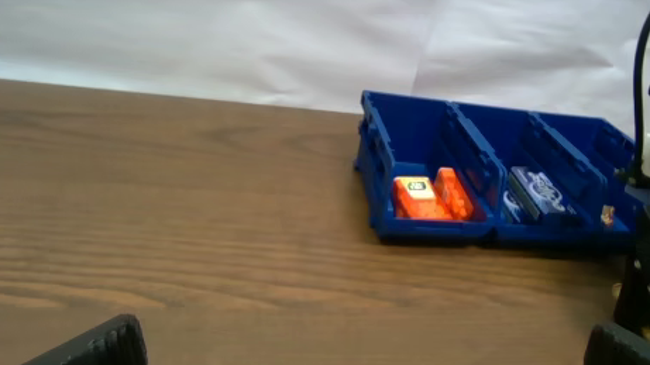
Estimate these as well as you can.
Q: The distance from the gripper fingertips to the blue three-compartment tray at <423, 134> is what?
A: 0.433 metres.
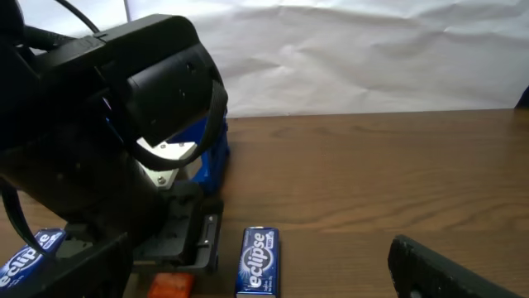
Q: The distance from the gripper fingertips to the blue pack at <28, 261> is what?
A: 0.309 metres.
